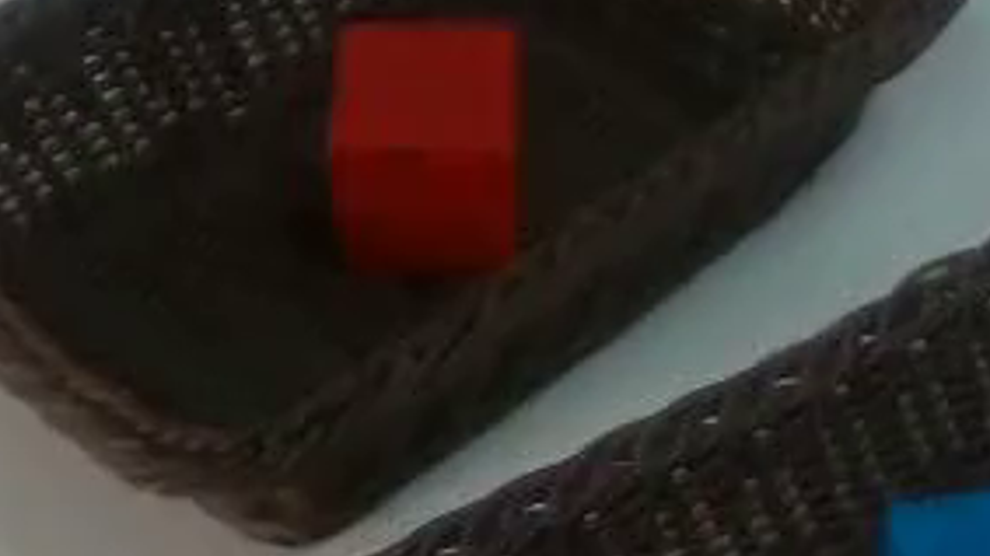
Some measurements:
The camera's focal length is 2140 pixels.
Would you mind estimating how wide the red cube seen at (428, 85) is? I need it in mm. 49 millimetres
